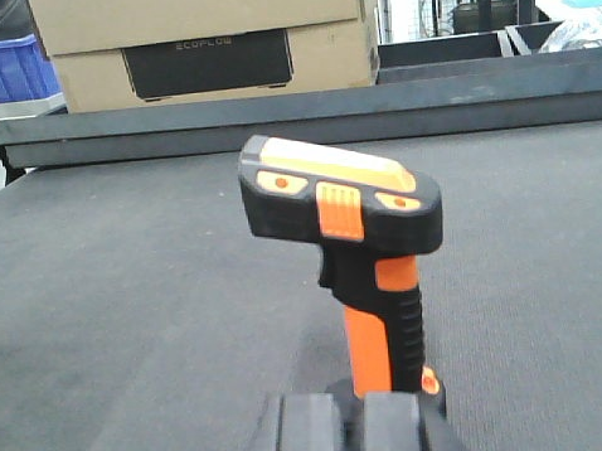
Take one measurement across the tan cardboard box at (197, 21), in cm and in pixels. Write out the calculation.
Real span ≈ 44.4 cm
Edge pixels: (35, 21), (339, 21)
Span in pixels = 339 - 35 = 304 px
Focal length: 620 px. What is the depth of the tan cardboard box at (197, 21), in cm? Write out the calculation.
Depth = focal length × real span / span in pixels = 620 × 44.4 / 304 = 90.6 cm
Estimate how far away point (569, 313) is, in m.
0.475
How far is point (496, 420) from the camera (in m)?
0.385
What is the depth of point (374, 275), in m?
0.331
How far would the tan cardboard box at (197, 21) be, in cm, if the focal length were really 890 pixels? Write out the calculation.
Depth = focal length × real span / span in pixels = 890 × 44.4 / 304 = 130.0 cm
